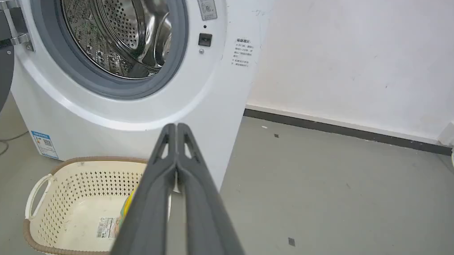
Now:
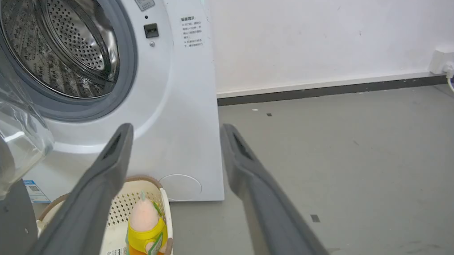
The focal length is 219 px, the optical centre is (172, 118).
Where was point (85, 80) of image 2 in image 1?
[116, 54]
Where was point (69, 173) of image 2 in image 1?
[84, 138]
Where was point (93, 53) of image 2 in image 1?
[131, 31]
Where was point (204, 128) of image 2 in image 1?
[221, 137]
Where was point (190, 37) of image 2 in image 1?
[239, 57]
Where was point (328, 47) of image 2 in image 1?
[352, 90]
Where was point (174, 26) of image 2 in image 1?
[228, 43]
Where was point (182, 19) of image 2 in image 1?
[238, 40]
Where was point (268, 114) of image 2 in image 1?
[276, 135]
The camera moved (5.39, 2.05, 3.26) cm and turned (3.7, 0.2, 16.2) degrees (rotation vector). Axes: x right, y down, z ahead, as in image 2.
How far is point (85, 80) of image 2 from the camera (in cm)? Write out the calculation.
In image 1: (116, 54)
Lens distortion: small
Without the rotation = (116, 54) rotated by (-3.7, -0.2, -16.2) degrees = (103, 87)
Parallax in x = 103 - 85 = 18 px
Pixels from centre = 103 - 172 = -69 px
Depth = (focal length * move right - pixels from centre * move ahead) / parallax = (219 * 5.39 - (-69) * 3.26) / 18 = (1180.41 - (-224.94)) / 18 = 1405.35 / 18 = 78.1 cm
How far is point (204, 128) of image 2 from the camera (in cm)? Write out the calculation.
In image 1: (221, 137)
Lens distortion: small
Without the rotation = (221, 137) rotated by (-3.7, -0.2, -16.2) degrees = (226, 137)
Parallax in x = 226 - 204 = 22 px
Pixels from centre = 226 - 172 = 54 px
Depth = (focal length * move right - pixels from centre * move ahead) / parallax = (219 * 5.39 - 54 * 3.26) / 22 = (1180.41 - 176.04) / 22 = 1004.37 / 22 = 45.7 cm
